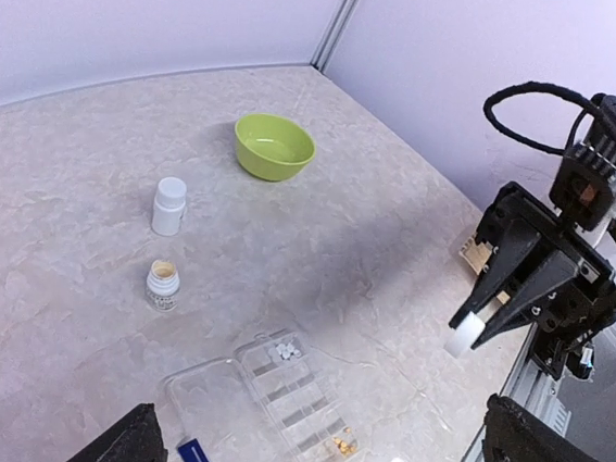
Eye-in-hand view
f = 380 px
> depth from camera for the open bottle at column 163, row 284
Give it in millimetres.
The open bottle at column 163, row 284 sits about 307 millimetres away.
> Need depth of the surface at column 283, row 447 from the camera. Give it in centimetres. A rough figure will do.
About 29 centimetres from the camera.
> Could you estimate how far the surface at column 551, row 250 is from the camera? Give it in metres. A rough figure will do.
Around 0.20 metres.
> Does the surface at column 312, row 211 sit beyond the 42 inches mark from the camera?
No.
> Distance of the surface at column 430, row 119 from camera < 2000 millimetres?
Yes.
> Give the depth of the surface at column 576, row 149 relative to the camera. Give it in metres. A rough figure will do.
The surface at column 576, row 149 sits about 0.16 metres away.
